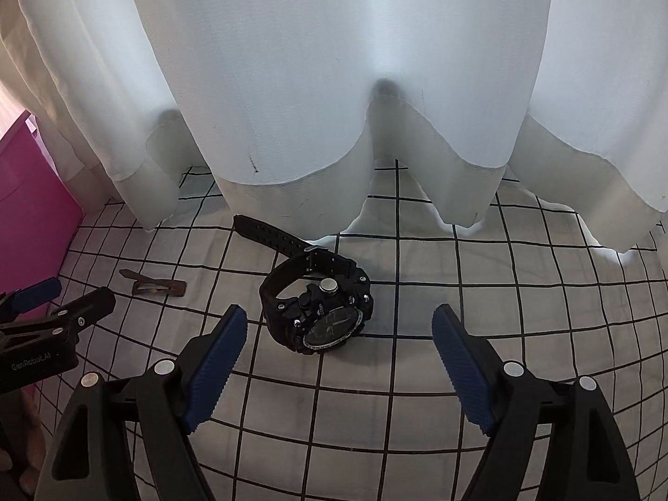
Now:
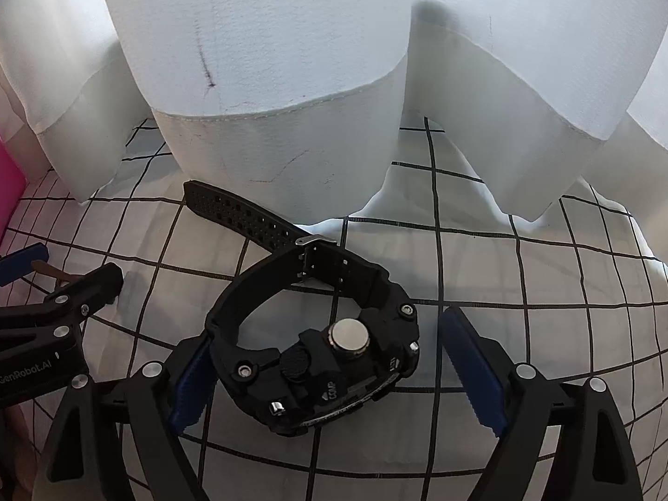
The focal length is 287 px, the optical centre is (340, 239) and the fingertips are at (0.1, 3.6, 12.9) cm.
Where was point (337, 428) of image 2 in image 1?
[332, 357]
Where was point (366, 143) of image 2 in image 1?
[342, 191]
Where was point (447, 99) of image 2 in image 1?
[406, 146]
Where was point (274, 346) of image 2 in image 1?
[294, 296]
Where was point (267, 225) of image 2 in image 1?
[288, 242]
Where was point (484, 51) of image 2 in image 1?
[420, 115]
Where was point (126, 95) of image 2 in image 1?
[176, 150]
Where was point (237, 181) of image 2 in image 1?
[269, 216]
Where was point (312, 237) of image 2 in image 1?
[313, 247]
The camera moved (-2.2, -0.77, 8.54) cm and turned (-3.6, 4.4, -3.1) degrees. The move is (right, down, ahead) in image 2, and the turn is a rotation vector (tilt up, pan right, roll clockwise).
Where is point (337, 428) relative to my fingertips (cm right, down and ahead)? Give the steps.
Match in image 1: (332, 357)
Lens distortion: too large to triangulate
Depth by eye: about 9.5 cm
Right of the camera: about -0.1 cm
Down from the camera: about 7.4 cm
Offset = (right, down, depth) - fingertips = (-0.1, 7.4, 9.5) - (0.1, 3.6, 12.9) = (-0.2, 3.8, -3.4) cm
Between the fingers? no
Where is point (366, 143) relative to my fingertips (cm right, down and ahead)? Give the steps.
Match in image 1: (342, 191)
Lens distortion: small
Without the rotation = (342, 191) rotated by (3.6, -4.4, 3.1) degrees = (323, 172)
Parallax in x = 323 - 366 = -43 px
Pixels from centre = 323 - 340 = -17 px
Depth = (focal length * move right - pixels from centre * move ahead) / parallax = (287 * (-2.2) - (-17) * 8.54) / (-43) = (-631.4 - (-145.18)) / (-43) = -486.22 / (-43) = 11.3 cm
Right of the camera: about 1.1 cm
Down from the camera: about -4.0 cm
Offset = (right, down, depth) - fingertips = (1.1, -4.0, 11.3) - (0.1, 3.6, 12.9) = (1.0, -7.6, -1.6) cm
Between the fingers? no
